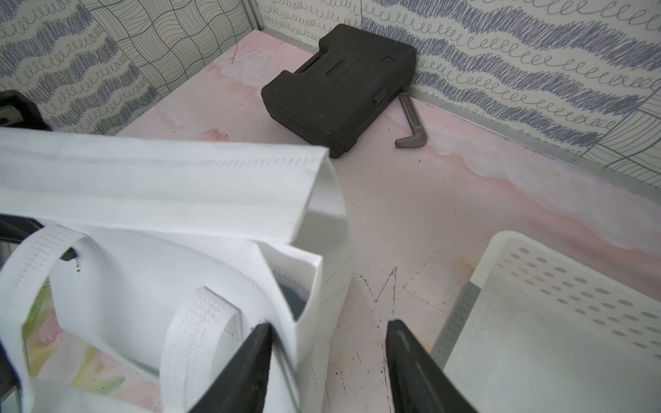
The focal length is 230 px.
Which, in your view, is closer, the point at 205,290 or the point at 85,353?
the point at 205,290

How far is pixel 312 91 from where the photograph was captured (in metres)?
0.393

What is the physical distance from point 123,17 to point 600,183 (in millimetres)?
894

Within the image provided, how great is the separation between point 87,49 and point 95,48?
13 mm

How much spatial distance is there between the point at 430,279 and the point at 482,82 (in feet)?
1.004

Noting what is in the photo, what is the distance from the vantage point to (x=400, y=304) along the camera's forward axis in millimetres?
284

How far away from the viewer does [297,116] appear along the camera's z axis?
0.380 meters

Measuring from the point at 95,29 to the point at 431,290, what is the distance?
76.8cm

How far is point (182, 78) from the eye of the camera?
63.4cm

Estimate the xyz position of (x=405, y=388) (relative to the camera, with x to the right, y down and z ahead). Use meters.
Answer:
(0.026, 0.058, 0.076)

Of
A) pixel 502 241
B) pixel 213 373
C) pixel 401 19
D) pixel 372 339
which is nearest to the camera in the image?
pixel 213 373

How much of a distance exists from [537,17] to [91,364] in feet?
2.337

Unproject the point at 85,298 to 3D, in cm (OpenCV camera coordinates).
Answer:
(-16.8, 6.3, 16.0)

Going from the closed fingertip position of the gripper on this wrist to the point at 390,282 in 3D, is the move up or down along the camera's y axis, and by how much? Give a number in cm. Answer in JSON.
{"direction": "down", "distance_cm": 4.6}

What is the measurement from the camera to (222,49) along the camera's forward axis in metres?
0.670

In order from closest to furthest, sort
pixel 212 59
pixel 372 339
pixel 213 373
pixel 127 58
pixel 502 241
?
pixel 213 373 < pixel 502 241 < pixel 372 339 < pixel 127 58 < pixel 212 59

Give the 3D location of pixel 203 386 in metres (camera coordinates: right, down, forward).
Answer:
(-0.060, 0.083, 0.111)

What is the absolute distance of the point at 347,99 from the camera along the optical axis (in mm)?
369

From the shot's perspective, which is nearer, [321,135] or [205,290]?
[205,290]

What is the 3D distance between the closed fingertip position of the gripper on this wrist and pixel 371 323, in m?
0.211

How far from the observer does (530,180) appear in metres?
0.326

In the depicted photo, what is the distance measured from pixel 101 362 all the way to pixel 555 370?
54.6cm

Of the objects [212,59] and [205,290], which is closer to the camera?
[205,290]

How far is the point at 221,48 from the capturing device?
667 millimetres

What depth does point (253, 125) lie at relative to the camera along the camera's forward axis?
47.7cm

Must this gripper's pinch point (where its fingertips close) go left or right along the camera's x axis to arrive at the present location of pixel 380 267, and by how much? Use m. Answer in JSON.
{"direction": "right", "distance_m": 0.070}

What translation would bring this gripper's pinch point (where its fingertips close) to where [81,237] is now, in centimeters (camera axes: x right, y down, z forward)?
(-14.1, -3.1, 3.7)
